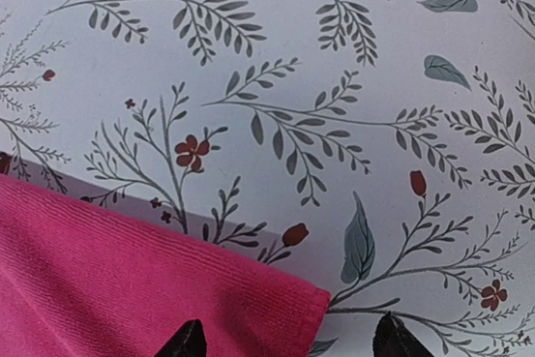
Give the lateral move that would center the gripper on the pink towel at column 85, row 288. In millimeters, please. 77 to the left
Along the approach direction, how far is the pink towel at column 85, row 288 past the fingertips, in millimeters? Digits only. 11
